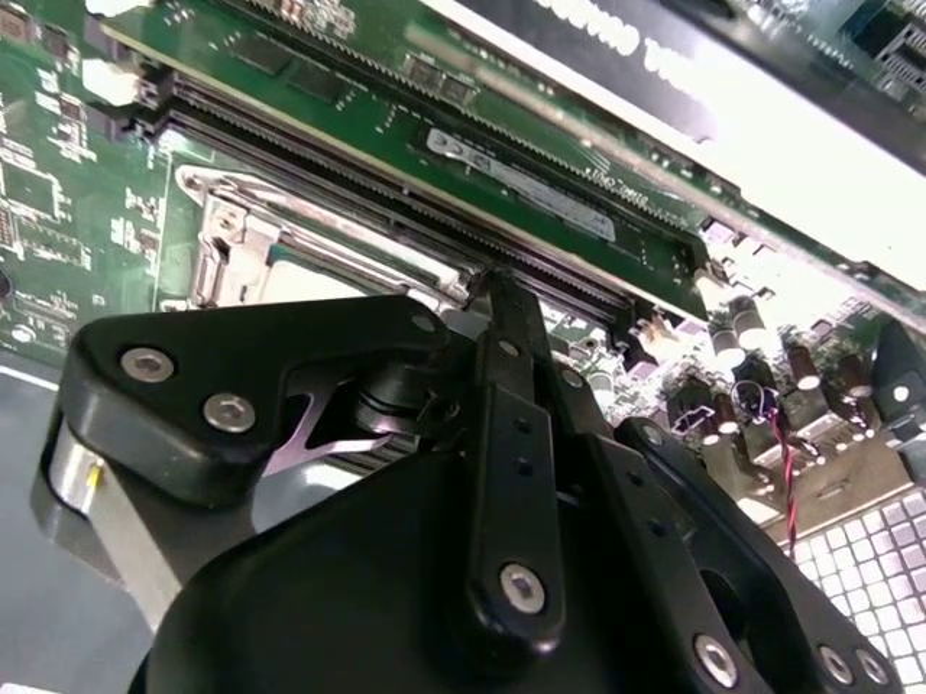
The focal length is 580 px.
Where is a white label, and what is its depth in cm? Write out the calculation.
Position in the image: (536, 191)
Edges: (429, 136), (616, 234)
Span in pixels = sqrt((616 - 429)**2 + (234 - 136)**2) = 211 px
Physical span ~ 4.8 cm
Distance = focal length * physical span / span in pixels = 580 * 4.8 / 211 = 13.2 cm
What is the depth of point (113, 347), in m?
0.07
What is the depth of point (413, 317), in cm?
11.4
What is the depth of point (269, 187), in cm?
15.5
